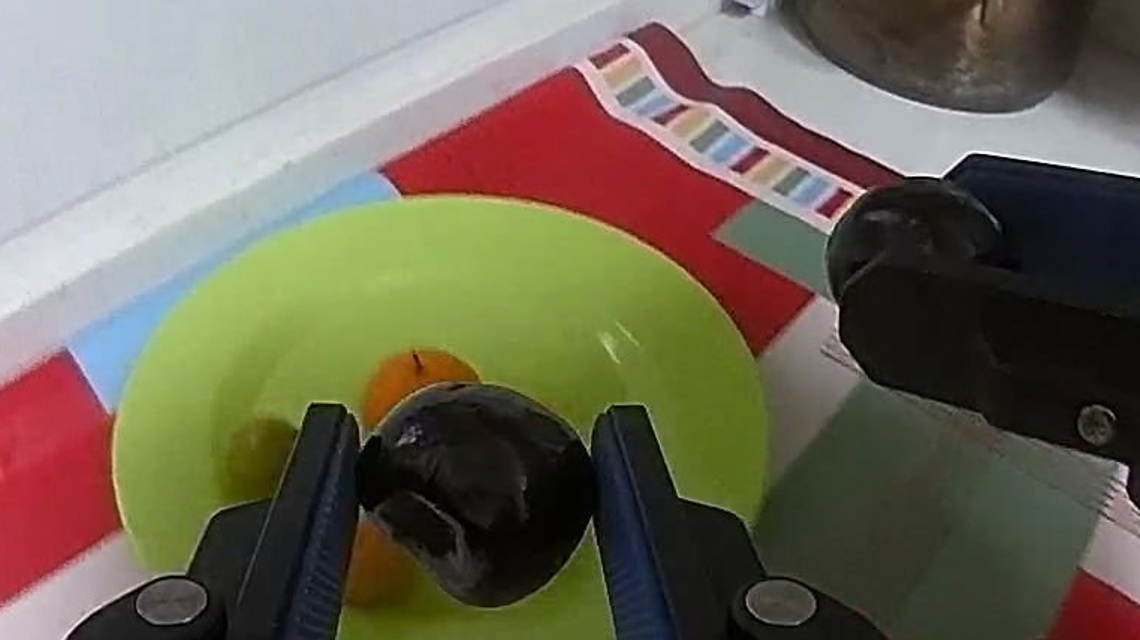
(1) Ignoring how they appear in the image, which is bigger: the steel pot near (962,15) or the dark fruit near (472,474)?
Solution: The steel pot.
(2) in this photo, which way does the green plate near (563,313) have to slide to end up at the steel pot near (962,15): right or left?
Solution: Right.
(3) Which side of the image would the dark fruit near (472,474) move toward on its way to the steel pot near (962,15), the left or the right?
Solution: Right.
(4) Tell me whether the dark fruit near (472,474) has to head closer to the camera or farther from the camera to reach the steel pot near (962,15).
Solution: Farther.
